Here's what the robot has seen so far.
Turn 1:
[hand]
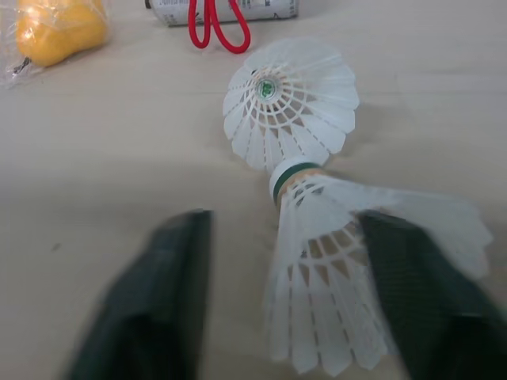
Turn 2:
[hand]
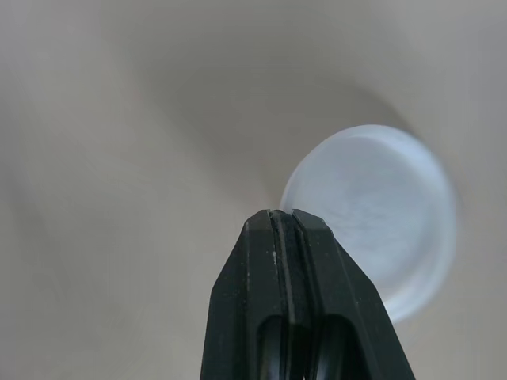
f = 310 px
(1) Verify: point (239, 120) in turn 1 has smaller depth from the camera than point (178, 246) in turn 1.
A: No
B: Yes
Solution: A
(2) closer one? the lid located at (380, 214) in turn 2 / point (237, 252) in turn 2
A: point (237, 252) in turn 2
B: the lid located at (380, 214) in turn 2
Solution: A
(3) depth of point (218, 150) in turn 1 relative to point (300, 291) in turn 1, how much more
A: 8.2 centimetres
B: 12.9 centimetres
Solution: A
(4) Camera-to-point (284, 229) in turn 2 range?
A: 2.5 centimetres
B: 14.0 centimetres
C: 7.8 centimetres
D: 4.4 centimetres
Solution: C
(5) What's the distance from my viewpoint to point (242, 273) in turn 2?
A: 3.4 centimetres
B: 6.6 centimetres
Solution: B
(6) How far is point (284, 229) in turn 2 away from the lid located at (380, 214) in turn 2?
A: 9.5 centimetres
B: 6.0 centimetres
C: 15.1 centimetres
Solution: B
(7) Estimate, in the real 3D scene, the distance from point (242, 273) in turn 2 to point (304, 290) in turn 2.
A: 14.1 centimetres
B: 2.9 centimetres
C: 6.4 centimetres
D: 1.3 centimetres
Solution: D
